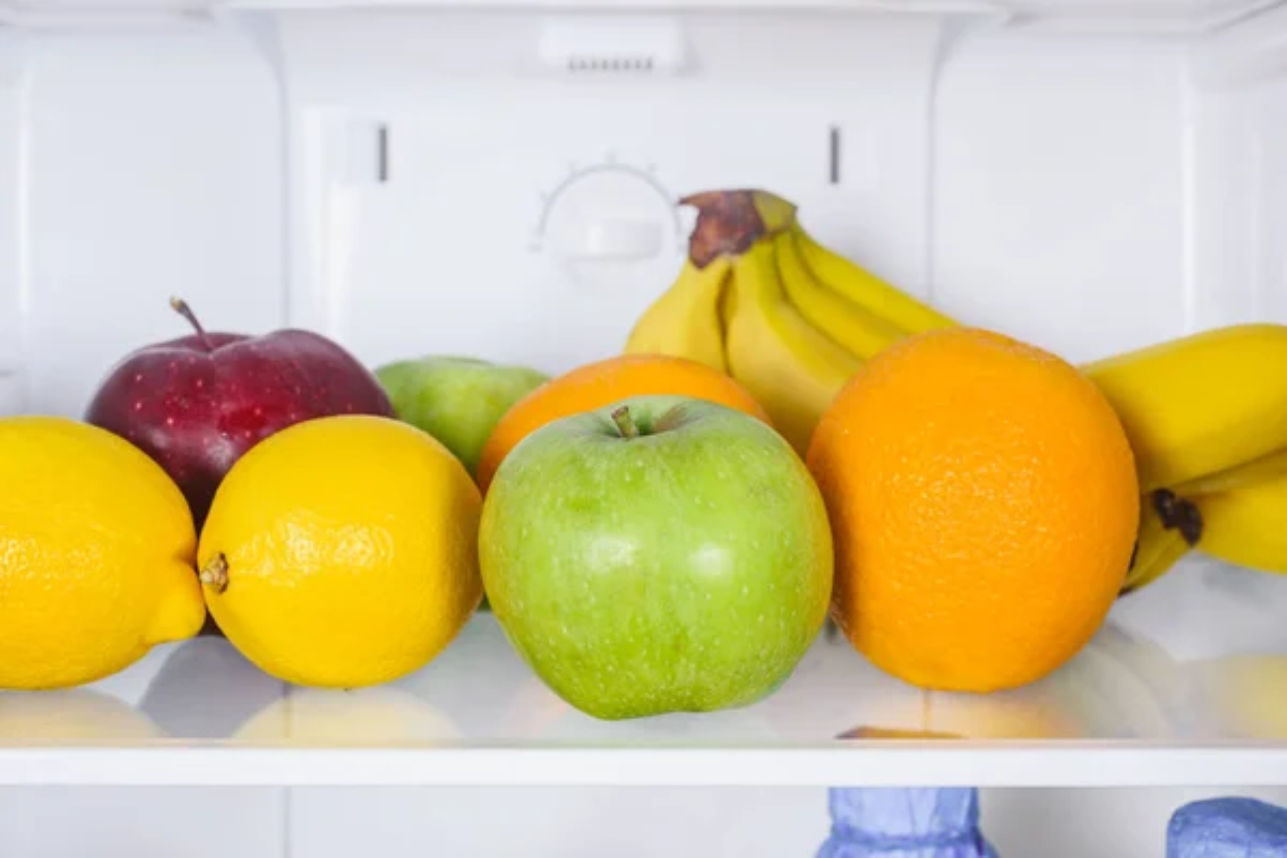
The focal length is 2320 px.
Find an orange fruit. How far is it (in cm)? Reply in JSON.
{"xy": [974, 509], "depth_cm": 52.7}
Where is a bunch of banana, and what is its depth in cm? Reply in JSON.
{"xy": [777, 307], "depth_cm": 67.2}
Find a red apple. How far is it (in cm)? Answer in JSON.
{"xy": [226, 397], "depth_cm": 58.2}
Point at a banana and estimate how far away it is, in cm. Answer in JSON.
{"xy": [779, 348], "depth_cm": 65.7}
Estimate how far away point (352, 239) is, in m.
0.735
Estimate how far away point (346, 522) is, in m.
0.529
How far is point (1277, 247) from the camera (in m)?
0.717
